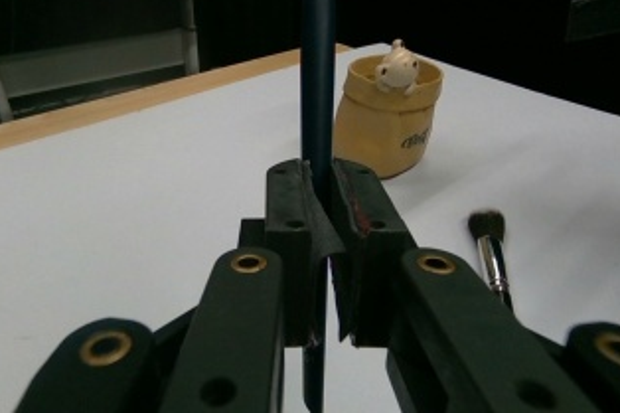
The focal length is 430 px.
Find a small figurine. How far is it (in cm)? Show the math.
Position in the image: (397, 72)
Edges: (395, 86), (399, 39)
Size in pixels = √((399 - 395)² + (86 - 39)²) = 47 px
True size ≈ 3.4 cm
Depth = focal length · true size / size in pixels = 430 · 3.4 / 47 = 31.1 cm
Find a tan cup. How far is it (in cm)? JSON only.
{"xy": [384, 119], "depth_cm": 31.6}
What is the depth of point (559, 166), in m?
0.369
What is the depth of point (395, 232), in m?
0.076
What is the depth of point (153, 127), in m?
0.409
